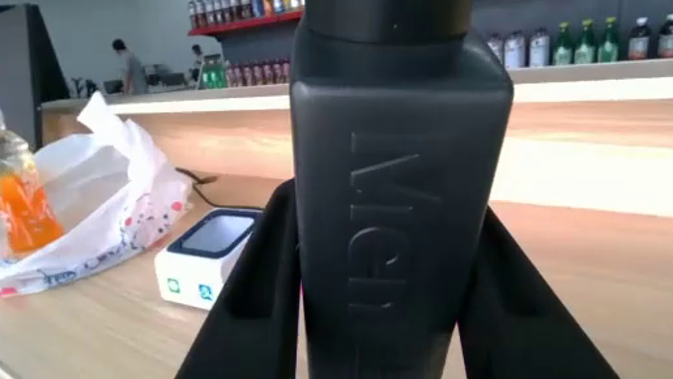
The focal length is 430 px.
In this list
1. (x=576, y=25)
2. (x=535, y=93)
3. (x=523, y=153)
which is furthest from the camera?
(x=576, y=25)

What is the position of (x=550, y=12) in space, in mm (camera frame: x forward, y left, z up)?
(1848, -924, 760)

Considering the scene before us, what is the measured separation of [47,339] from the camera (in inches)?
17.49

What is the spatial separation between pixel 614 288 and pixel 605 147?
0.193m

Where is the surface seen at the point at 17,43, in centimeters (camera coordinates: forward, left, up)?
(83.9, 61.3, 28.0)

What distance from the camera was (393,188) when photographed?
7.4 centimetres

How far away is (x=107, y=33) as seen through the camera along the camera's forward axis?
4528mm

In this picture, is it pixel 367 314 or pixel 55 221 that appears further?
pixel 55 221

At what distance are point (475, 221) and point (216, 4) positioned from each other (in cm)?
272.8

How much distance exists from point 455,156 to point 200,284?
1.350 feet

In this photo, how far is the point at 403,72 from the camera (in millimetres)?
67

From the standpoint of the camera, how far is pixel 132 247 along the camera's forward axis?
1.954ft

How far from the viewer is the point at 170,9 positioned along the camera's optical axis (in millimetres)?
4540

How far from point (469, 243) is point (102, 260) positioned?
602 millimetres

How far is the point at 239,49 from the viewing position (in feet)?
9.487

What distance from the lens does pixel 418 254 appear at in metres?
0.083

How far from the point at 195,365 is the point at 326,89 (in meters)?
0.050

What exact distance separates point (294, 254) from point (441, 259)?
34mm

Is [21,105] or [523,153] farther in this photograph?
[21,105]

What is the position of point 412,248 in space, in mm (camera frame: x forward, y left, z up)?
(82, -15, -12)

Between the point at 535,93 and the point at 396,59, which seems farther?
the point at 535,93

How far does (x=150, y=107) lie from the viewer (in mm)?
865

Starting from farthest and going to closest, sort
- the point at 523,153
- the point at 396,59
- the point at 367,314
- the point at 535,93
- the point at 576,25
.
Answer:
the point at 576,25
the point at 523,153
the point at 535,93
the point at 367,314
the point at 396,59
